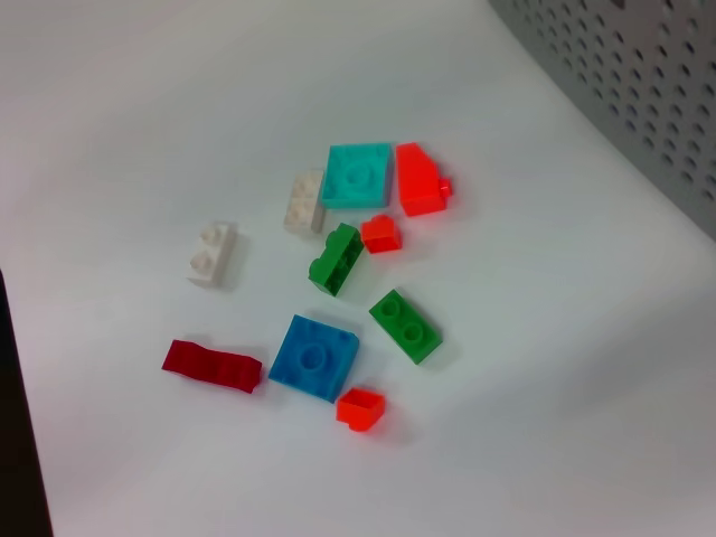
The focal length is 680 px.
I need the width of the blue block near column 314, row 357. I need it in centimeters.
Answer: About 3.4 centimeters across.
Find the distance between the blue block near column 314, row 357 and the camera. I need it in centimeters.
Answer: Close to 30.0 centimeters.
